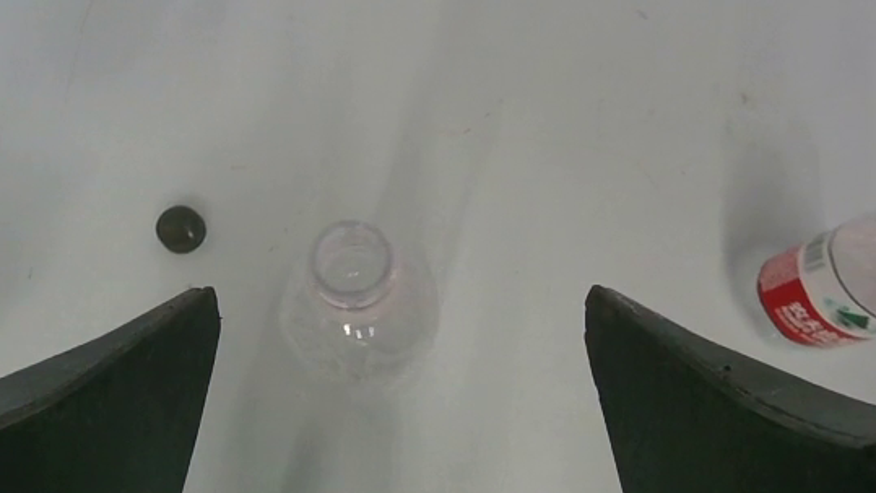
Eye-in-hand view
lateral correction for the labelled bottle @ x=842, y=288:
right
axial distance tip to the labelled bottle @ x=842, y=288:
0.097m
